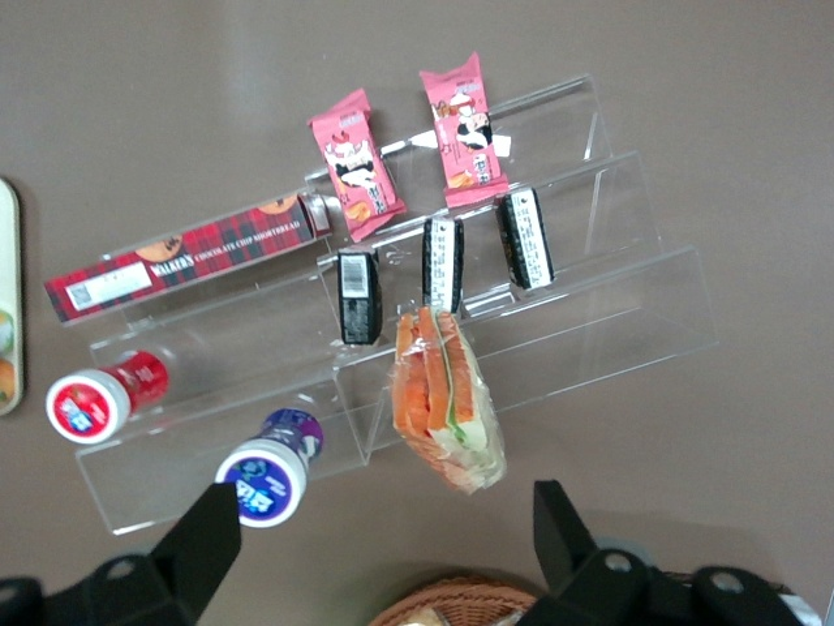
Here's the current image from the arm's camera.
With respect to the fingers, the red biscuit box at (183, 254) is located on the left.
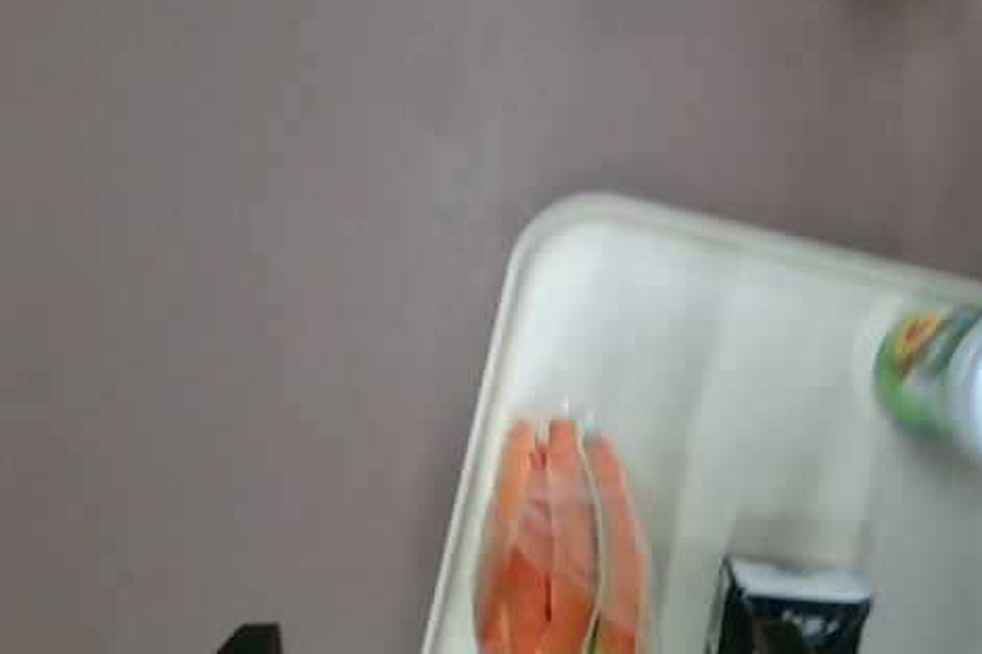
With respect to the fingers, the tray at (736, 333) is located on the right.
